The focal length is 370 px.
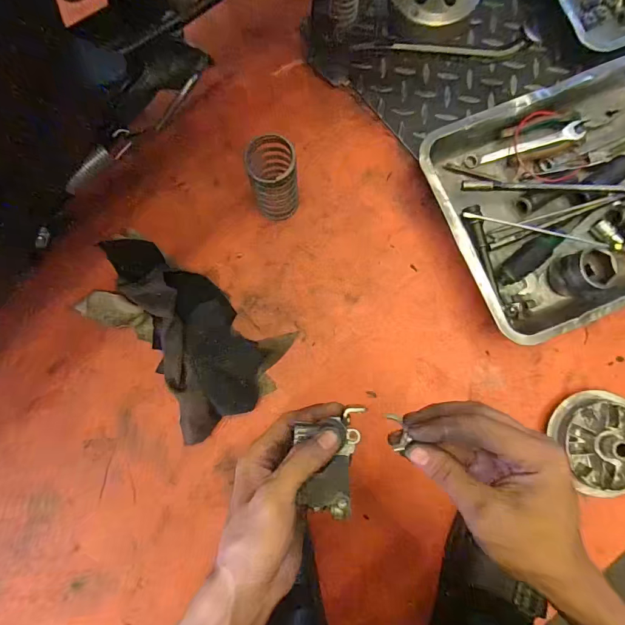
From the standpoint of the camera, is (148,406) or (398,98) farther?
(398,98)

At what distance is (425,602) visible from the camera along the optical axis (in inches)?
17.55

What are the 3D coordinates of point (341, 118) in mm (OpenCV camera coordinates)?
(41, -272, 513)

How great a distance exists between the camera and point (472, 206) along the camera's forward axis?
0.48 m

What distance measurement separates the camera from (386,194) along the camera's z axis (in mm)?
511

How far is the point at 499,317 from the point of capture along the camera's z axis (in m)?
0.43

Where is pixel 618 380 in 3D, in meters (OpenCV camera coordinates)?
(0.397, 0.088, 0.477)

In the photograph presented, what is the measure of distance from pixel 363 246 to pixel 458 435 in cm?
32.2

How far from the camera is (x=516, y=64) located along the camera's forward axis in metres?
0.53

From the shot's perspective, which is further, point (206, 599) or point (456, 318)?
point (456, 318)

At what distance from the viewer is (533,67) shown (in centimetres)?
52.9

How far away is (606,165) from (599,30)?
21.3 cm

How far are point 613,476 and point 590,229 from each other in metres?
0.31

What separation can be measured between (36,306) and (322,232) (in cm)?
39.3

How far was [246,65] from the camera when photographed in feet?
1.69

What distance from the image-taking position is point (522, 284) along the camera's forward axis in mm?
474

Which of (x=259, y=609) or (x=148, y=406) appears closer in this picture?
(x=259, y=609)

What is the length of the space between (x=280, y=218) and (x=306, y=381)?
0.725ft

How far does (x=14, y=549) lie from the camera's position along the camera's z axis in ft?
1.53

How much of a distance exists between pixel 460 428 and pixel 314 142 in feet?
1.38

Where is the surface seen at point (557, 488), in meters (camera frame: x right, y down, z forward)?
(0.140, 0.100, 0.209)
